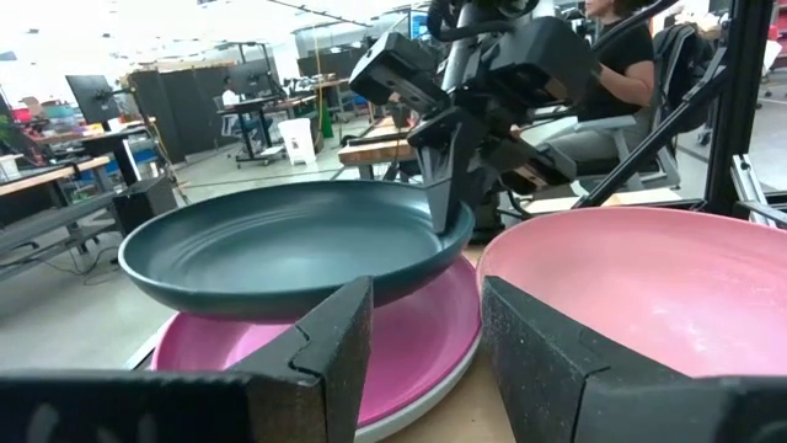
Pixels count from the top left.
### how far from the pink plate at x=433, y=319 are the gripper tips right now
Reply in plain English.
6 in from the fingertips.

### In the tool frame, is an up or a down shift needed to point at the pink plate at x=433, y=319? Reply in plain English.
Move the gripper down.

